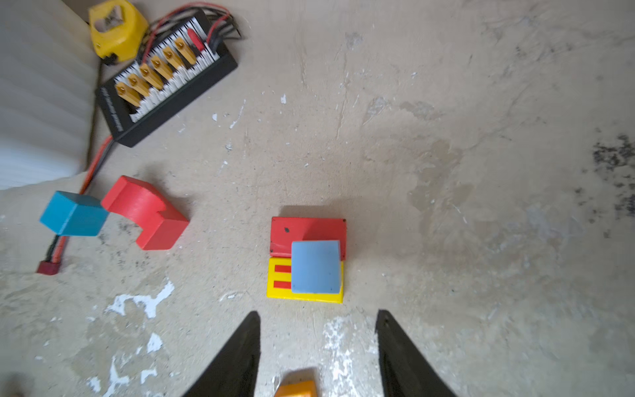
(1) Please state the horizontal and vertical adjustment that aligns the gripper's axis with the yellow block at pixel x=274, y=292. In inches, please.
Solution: You'd move 1.2 inches left and 2.0 inches down.
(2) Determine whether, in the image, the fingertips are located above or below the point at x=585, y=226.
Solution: In the image, the fingertips are below the point at x=585, y=226.
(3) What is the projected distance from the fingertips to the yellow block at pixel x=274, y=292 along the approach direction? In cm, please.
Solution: 6.0 centimeters.
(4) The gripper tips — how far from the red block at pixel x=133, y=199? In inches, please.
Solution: Looks like 7.9 inches.
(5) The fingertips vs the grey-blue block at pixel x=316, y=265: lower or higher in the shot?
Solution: The fingertips are lower in the shot.
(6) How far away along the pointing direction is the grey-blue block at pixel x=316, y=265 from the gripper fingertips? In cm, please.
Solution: The grey-blue block at pixel x=316, y=265 is 4.5 centimeters ahead.
